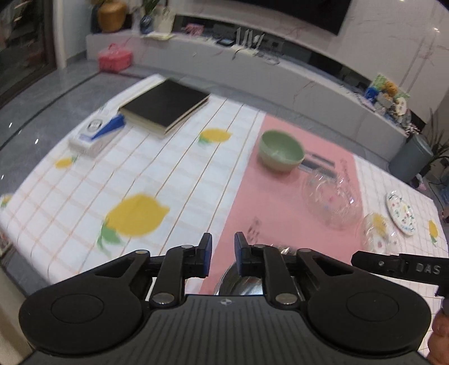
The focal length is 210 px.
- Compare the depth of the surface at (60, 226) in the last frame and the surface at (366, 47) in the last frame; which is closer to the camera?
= surface at (60, 226) in the last frame
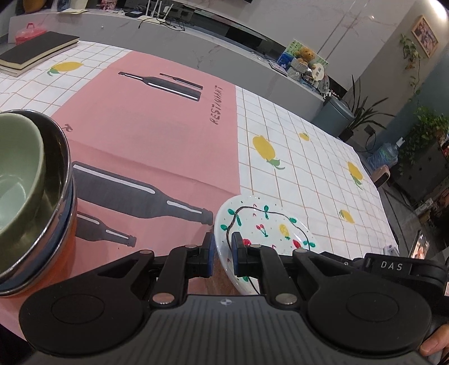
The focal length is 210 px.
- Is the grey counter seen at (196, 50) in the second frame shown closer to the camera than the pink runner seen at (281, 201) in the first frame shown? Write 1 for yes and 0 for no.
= 0
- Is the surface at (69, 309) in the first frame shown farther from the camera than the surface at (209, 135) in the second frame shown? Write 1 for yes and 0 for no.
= 0
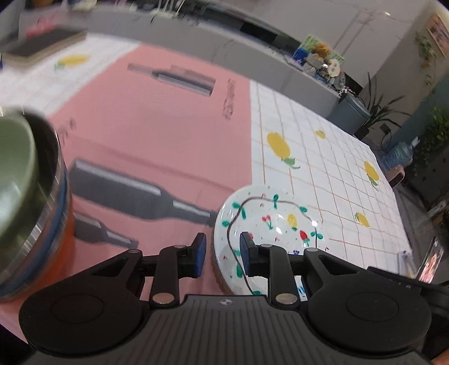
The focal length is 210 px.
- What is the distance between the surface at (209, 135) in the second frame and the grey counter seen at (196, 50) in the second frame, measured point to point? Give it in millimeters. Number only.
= 1244
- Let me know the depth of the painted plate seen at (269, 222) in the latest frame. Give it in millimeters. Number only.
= 215
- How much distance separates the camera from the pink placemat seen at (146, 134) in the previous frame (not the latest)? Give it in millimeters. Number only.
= 263
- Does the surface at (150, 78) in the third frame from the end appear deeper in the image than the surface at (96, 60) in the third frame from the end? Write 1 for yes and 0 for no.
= 0
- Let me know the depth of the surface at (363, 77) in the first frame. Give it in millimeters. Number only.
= 1254
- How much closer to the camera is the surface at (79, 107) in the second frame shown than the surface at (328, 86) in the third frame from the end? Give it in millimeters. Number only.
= 1004
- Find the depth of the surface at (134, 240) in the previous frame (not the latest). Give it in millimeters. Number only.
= 178
